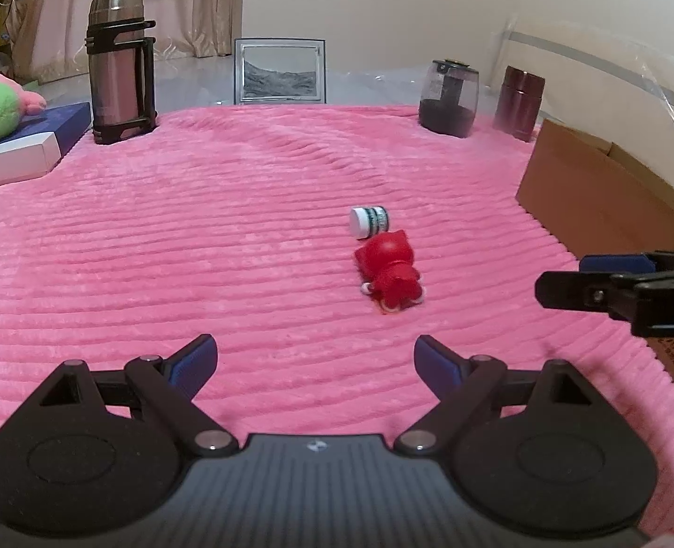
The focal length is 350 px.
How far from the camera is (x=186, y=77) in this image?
3.095 feet

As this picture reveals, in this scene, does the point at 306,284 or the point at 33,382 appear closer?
the point at 33,382

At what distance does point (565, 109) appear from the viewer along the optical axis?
1.107m

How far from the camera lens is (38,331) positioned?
0.203 metres

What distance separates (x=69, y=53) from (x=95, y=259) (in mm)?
1975

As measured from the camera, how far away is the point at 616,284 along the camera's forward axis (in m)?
0.121

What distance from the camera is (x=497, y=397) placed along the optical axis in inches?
3.30

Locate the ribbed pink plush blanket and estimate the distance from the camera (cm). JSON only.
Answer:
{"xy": [185, 248], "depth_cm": 30.6}

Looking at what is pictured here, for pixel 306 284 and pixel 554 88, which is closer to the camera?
pixel 306 284

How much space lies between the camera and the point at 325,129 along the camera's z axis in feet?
1.791

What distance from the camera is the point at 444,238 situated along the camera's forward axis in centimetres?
35.9

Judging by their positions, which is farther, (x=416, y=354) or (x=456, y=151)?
(x=456, y=151)

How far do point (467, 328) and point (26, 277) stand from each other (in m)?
0.409

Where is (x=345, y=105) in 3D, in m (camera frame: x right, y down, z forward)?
(0.022, -0.364, 0.703)

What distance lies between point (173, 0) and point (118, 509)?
6.994 ft

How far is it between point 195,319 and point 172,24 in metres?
1.964

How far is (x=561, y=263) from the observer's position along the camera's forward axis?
34.6 cm

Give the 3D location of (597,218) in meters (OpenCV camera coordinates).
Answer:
(0.296, -0.057, 0.312)
